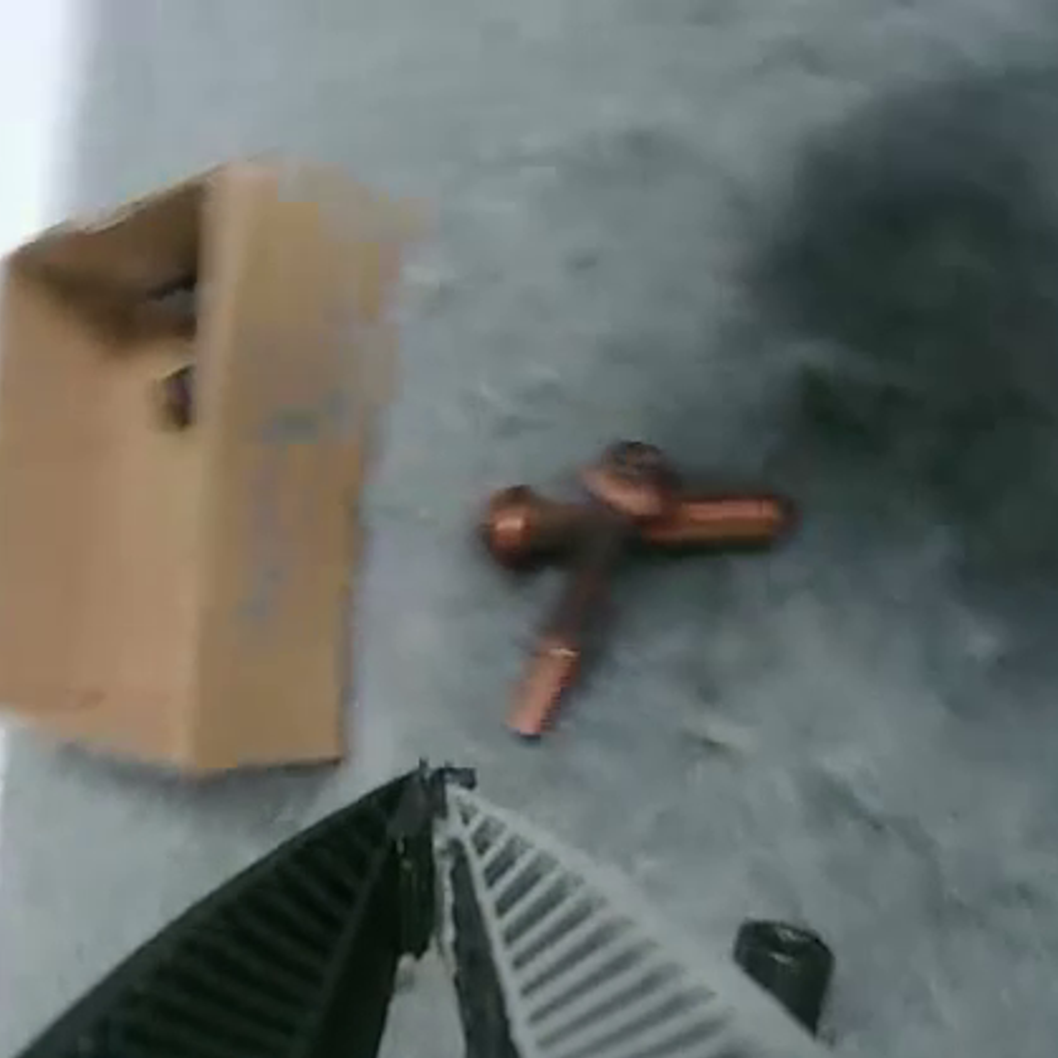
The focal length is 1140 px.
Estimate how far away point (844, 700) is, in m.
0.214
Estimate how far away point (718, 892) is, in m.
0.233
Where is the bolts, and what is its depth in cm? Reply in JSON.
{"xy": [612, 546], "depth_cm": 23.8}
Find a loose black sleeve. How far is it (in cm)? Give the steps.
Location: (784, 960)
Edge pixels: (747, 922), (827, 995)
Apparent size = √((827 - 747)² + (995 - 922)²) = 108 px
Real size ≈ 1.9 cm
Depth = focal length · real size / apparent size = 1140 · 1.9 / 108 = 20.1 cm
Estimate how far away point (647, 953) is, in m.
0.099
